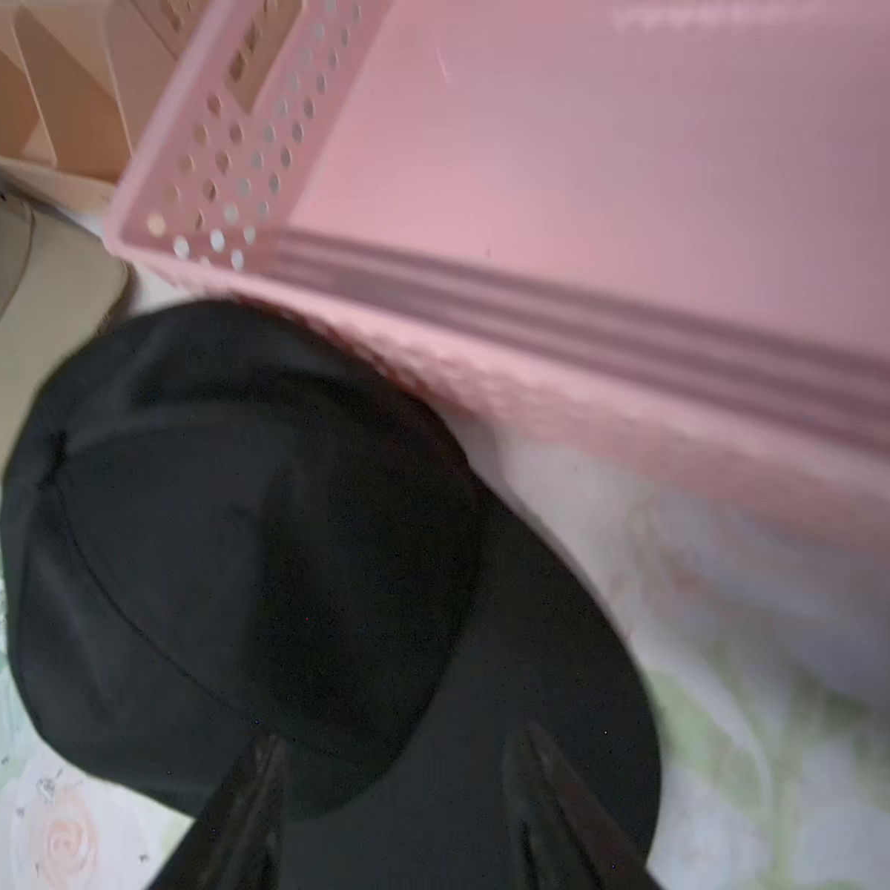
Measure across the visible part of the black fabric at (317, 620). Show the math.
Real span ≈ 23.6 cm
Endpoints: (16, 445), (655, 817)
Span in the image = √((655 − 16)² + (817 − 445)²) = 739 px
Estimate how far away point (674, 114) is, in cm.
22.6
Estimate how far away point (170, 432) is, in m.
0.147
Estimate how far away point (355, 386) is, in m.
0.174
